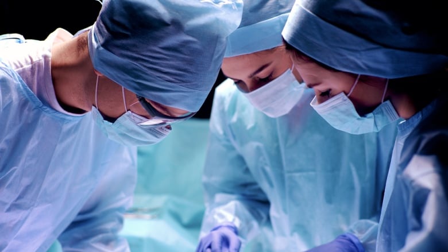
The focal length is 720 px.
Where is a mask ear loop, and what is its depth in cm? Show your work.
Pixel: (96, 93)
Edges: (96, 108), (97, 75)
Span in the image = √((97 - 96)² + (108 - 75)²) = 33 px
Actual span ≈ 6.0 cm
Distance from the camera = focal length · actual span / span in the image = 720 · 6.0 / 33 = 130.9 cm
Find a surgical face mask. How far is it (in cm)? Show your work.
Pixel: (350, 115)
Edges: (312, 106), (398, 117)
Span in the image = √((398 - 312)² + (117 - 106)²) = 87 px
Actual span ≈ 14.6 cm
Distance from the camera = focal length · actual span / span in the image = 720 · 14.6 / 87 = 120.8 cm
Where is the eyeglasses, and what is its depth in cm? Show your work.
Pixel: (159, 115)
Edges: (136, 98), (190, 117)
Span in the image = √((190 - 136)² + (117 - 98)²) = 57 px
Actual span ≈ 10.3 cm
Distance from the camera = focal length · actual span / span in the image = 720 · 10.3 / 57 = 130.1 cm
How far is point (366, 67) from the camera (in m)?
1.114
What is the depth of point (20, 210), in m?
1.340
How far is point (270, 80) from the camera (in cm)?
143.4
